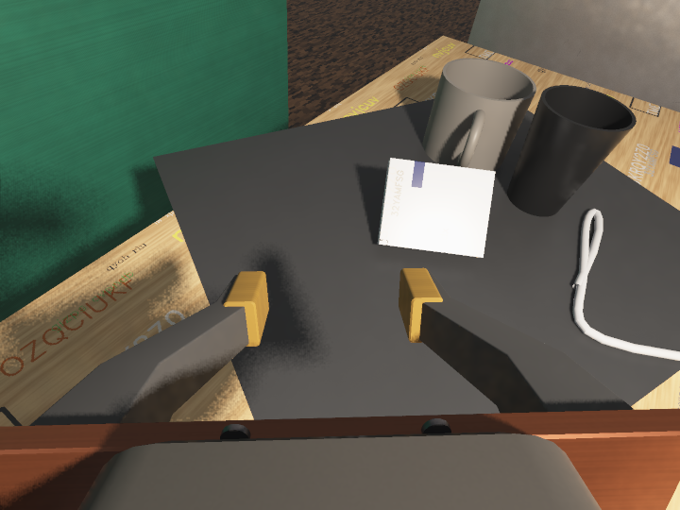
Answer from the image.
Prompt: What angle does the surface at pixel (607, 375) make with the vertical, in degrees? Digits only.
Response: 90

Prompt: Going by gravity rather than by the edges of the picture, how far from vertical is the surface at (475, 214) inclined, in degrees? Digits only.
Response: 47

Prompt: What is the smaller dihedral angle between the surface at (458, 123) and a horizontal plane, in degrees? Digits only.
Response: 90

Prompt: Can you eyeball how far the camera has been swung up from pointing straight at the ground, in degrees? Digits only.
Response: 41

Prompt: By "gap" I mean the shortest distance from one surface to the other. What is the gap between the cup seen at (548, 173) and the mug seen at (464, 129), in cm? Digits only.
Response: 1.6

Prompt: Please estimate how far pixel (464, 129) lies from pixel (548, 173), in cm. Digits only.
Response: 8.7

